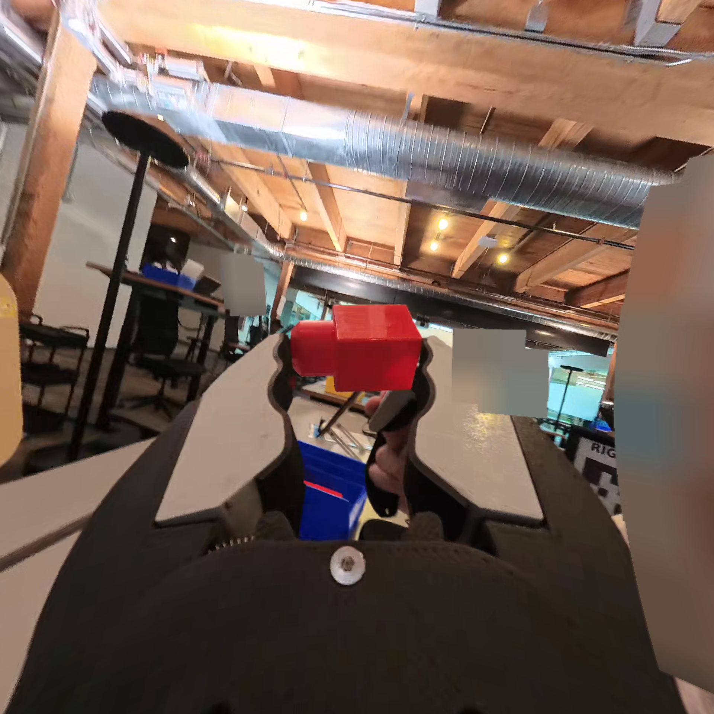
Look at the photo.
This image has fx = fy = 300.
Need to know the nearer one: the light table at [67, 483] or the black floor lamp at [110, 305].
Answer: The light table
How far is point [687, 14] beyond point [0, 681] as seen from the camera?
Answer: 1.28 m
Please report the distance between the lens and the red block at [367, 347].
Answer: 0.13 m
